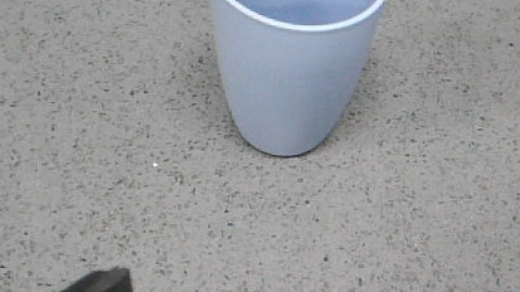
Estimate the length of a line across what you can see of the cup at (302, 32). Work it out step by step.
Actual size ≈ 6.7 cm
Opposite edges: (215, 32), (374, 32)
Size in the image = 374 - 215 = 159 px
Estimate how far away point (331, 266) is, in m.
0.298
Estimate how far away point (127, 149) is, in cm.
31.9
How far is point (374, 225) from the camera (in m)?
0.315
